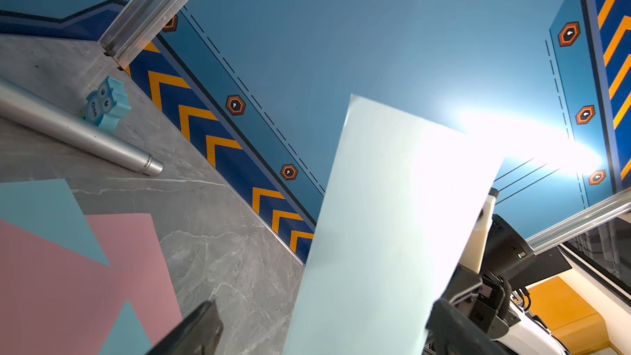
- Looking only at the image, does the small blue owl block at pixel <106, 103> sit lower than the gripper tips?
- No
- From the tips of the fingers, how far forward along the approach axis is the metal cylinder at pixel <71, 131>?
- About 0.216 m
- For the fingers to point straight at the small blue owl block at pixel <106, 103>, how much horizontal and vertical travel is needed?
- 0.295 m to the left, then 0.032 m up
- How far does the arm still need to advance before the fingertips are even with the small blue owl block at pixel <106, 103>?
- About 0.262 m
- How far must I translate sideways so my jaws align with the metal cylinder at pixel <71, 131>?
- 0.309 m to the left
